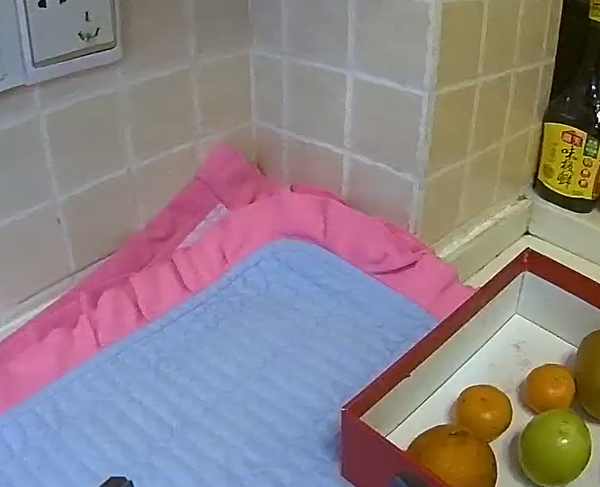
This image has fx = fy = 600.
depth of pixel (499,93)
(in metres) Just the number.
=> 0.54
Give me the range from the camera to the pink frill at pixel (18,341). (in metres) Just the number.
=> 0.44
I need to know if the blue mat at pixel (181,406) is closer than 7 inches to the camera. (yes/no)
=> no
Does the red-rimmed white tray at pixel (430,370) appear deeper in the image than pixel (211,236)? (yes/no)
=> no
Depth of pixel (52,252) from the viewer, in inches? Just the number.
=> 19
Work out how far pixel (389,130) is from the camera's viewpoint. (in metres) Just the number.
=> 0.50
